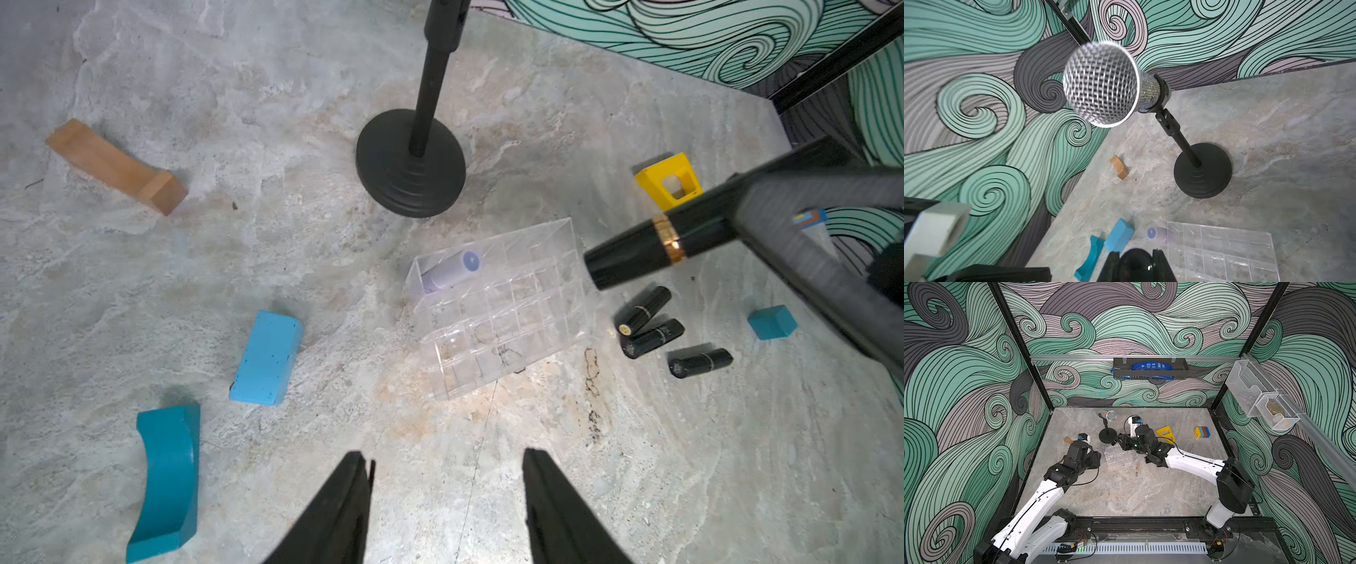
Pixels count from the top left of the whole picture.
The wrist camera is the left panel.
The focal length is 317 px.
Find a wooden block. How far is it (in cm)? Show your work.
Pixel: (114, 165)
Edges: (106, 185), (123, 152)
Span in pixels = √((123 - 106)² + (185 - 152)²) = 37 px
Physical span ≈ 2.7 cm
Depth = focal length × physical span / span in pixels = 317 × 2.7 / 37 = 23.1 cm
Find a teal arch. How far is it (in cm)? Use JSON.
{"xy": [167, 472], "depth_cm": 20.2}
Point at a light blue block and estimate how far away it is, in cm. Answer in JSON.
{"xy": [267, 359], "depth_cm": 21.7}
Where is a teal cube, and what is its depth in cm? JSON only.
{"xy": [772, 323], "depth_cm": 39.2}
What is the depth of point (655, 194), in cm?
42.2
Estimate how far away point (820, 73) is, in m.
0.582
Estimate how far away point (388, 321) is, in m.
0.277
